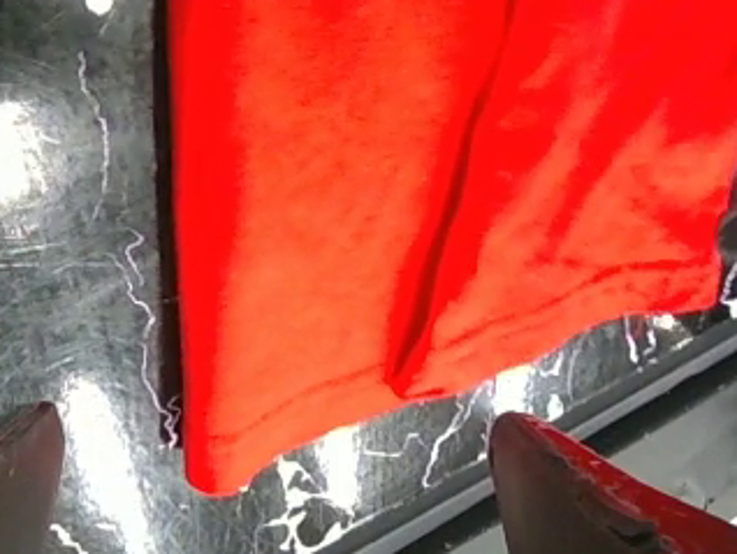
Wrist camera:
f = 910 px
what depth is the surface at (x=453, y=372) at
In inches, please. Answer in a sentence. The distance between the lens and the surface at (x=453, y=372) is 10.6 inches.
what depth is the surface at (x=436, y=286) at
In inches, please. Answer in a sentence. The distance between the lens and the surface at (x=436, y=286) is 9.9 inches.
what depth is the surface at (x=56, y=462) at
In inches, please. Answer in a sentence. The distance between the lens and the surface at (x=56, y=462) is 5.6 inches.
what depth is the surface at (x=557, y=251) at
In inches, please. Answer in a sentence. The distance between the lens and the surface at (x=557, y=251) is 11.0 inches.
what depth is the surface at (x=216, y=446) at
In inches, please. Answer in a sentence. The distance between the lens and the surface at (x=216, y=446) is 8.9 inches.
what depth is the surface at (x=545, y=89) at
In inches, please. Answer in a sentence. The distance between the lens and the surface at (x=545, y=89) is 9.4 inches.
